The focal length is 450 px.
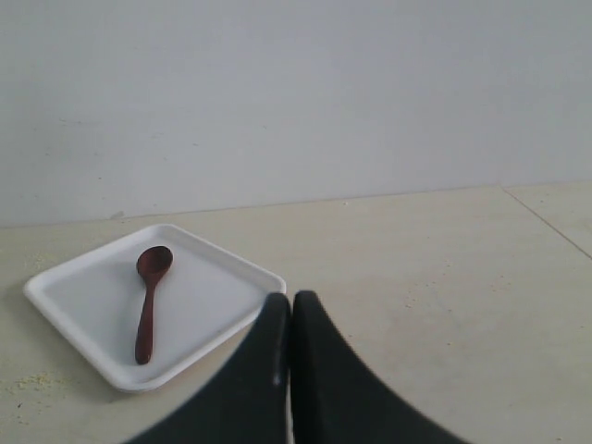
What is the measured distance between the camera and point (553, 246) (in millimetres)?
552

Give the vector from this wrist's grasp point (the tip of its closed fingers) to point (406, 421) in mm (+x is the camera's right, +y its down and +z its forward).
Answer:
(16, -1, -55)

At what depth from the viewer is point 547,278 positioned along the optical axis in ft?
1.62

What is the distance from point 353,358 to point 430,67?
1.966ft

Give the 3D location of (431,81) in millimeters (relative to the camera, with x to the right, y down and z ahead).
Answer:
(189, -166, 628)

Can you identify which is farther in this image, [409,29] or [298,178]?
[298,178]

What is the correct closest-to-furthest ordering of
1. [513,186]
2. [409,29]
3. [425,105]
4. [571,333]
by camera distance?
[571,333]
[409,29]
[425,105]
[513,186]

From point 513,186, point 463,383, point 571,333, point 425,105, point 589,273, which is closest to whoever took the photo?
point 463,383

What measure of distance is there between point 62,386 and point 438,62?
22.37 inches

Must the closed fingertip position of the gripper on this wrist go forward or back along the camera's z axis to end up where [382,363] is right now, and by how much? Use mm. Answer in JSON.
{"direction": "forward", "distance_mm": 273}

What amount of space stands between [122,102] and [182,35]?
120mm

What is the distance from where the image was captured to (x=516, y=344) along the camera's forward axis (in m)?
0.41

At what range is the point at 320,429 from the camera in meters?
0.06

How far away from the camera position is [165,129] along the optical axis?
0.63 metres

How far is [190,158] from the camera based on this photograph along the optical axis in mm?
653

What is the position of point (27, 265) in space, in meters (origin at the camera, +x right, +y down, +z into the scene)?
(-0.337, 0.079, 0.583)

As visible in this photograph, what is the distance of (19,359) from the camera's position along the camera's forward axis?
0.43m

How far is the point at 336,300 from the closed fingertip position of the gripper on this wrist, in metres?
0.37

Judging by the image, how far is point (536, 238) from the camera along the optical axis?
1.875 feet

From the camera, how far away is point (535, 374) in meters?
0.38

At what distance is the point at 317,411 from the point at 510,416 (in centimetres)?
33.8

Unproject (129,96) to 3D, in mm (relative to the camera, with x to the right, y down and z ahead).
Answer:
(-217, -139, 603)

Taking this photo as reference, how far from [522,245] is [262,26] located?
418 millimetres

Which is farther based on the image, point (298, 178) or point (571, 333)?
point (298, 178)

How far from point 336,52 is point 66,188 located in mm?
424

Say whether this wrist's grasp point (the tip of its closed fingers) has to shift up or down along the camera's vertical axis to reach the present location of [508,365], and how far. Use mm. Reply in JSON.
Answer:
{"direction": "down", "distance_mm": 104}

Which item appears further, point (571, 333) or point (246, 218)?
point (246, 218)
